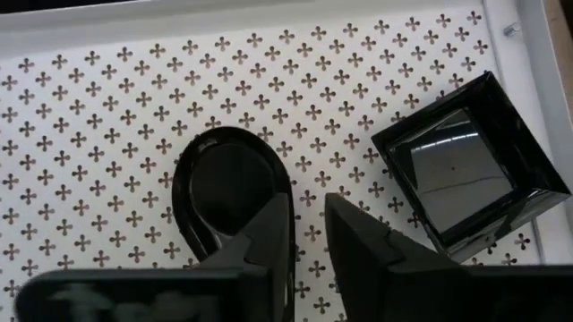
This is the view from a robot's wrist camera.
Suppose the image is mirrored so that its left and right trade places. Is the square then on the right or left side? -> Left
With a horizontal ruler's zero at the left edge of the photo, which has the larger reading, the teardrop or the square? -> The square
